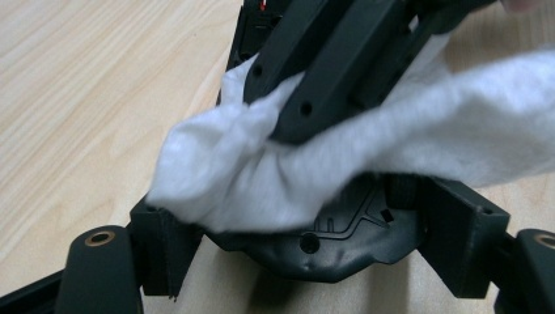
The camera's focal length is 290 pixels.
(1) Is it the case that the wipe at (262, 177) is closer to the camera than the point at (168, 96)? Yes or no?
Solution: Yes
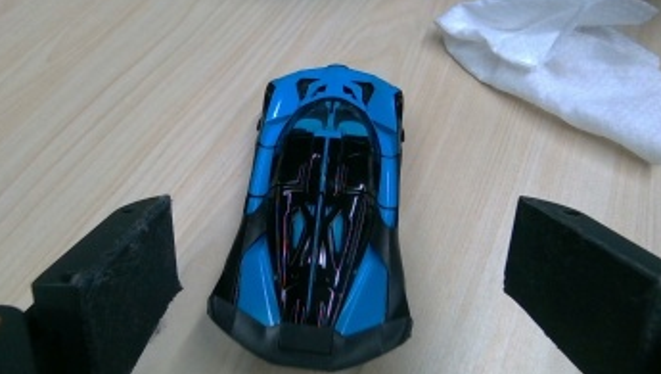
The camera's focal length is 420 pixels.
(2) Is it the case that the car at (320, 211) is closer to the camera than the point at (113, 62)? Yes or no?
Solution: Yes
